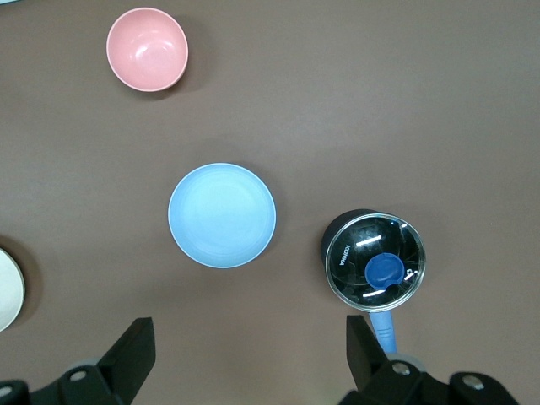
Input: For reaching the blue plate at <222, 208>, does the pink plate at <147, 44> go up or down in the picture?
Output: down
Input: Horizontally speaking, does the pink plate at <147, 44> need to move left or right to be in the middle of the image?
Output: right
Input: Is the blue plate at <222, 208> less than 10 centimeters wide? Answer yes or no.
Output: no
